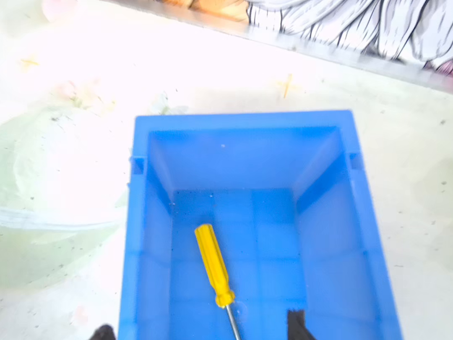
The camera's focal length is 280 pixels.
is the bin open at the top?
Yes, the bin is open at the top.
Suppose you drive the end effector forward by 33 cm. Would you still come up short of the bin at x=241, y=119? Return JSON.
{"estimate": false}
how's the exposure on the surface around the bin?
Overexposed and washed out
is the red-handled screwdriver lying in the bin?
There is a screwdriver in the bin, but its handle is yellow, not red.
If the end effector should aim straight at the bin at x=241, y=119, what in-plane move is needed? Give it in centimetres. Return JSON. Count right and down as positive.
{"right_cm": 3.1, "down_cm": -3.1}
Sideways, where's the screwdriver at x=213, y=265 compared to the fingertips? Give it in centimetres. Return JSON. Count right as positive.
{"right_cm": 1.3}
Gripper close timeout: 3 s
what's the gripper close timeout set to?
3 s
